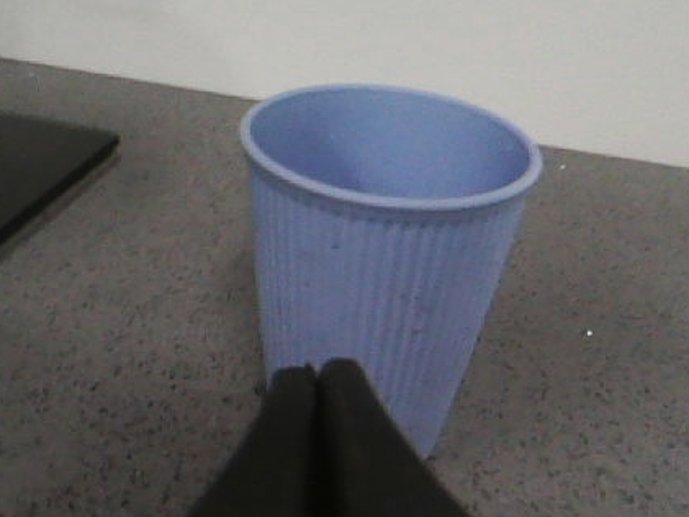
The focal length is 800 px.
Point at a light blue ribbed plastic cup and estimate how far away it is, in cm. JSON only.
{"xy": [385, 177], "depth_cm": 26.7}
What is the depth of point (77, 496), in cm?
23.6
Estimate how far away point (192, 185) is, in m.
0.419
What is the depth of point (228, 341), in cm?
30.6
